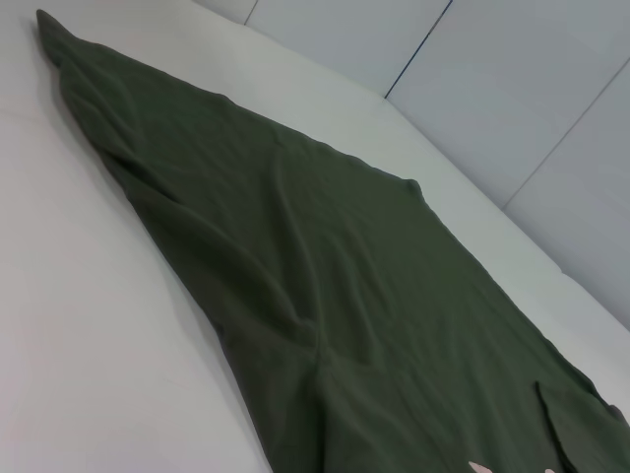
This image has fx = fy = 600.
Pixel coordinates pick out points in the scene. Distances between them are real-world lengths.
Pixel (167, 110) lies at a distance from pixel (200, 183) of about 115 millimeters.
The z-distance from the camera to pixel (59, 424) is 239 millimeters.
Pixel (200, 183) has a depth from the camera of 479 millimeters.
